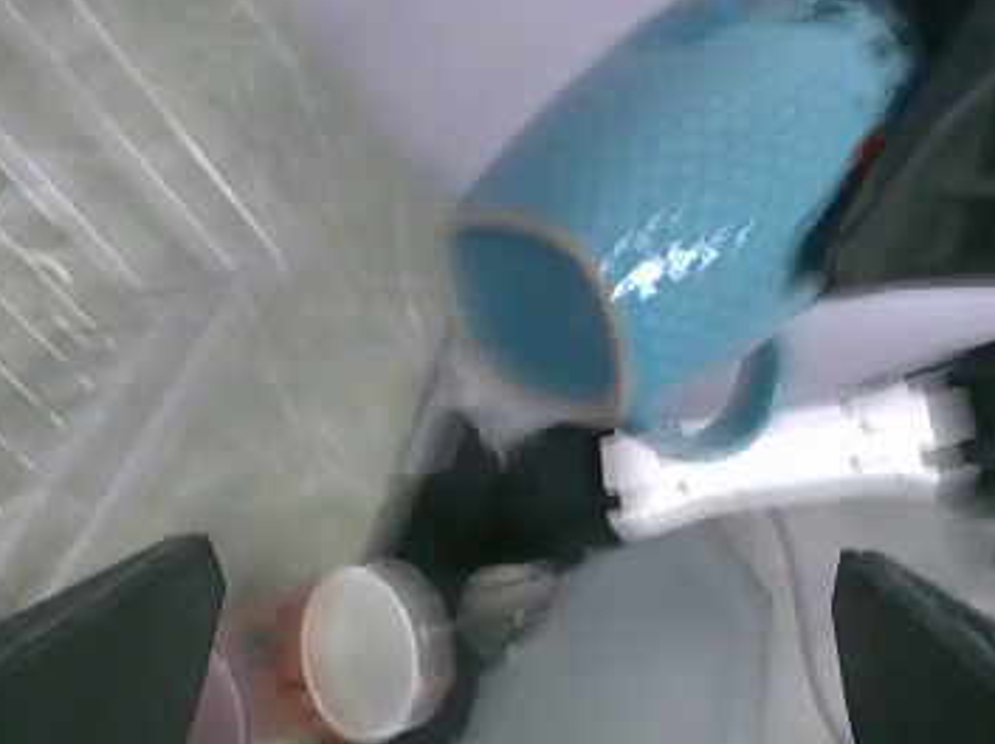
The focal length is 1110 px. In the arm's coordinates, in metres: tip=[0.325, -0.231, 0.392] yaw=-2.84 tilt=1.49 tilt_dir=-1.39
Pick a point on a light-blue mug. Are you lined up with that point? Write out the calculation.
Light-blue mug: pixel (621, 257)
Going straight down, the gripper lands: left of the image
Error right in the image ~ 0.032 m
Error up in the image ~ 0.077 m
Image right, in the arm's axes = (cos(yaw), sin(yaw)) = (cos(-2.84), sin(-2.84)) = (-0.955, -0.297)
Image up, in the arm's axes = (-sin(yaw), cos(yaw)) = (0.297, -0.955)
Move = error right * image right + error up * image up = 0.032 * (-0.955, -0.297) + 0.077 * (0.297, -0.955) = (-0.008, -0.083) m
Goal = tip + move = (0.325, -0.231) + (-0.008, -0.083) = (0.317, -0.314) m
Distance to move = sqrt((-0.008)**2 + (-0.083)**2) = 0.083 m
Lined up (within 0.02 m)? 0.083 >= 0.02, so no
